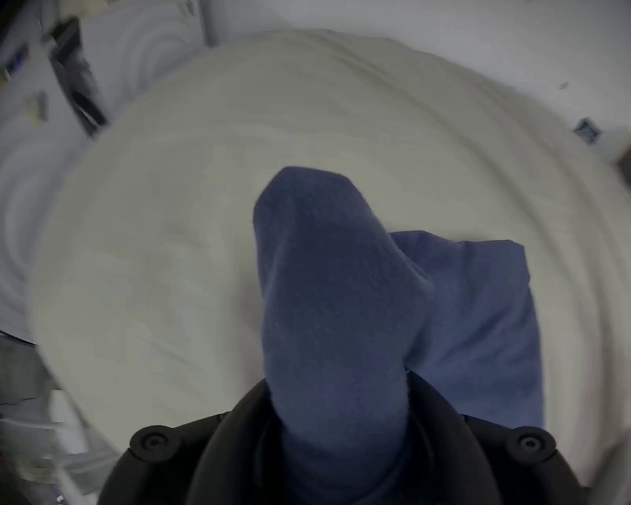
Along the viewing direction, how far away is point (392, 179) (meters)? Approx. 0.198 meters.
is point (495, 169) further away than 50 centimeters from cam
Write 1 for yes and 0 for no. 0
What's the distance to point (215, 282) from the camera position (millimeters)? Approx. 162 millimeters.
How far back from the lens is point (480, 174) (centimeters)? Approx. 20.3 centimeters.
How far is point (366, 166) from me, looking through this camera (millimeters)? Approx. 206 millimeters.
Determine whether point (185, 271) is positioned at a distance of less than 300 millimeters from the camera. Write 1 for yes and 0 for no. 1
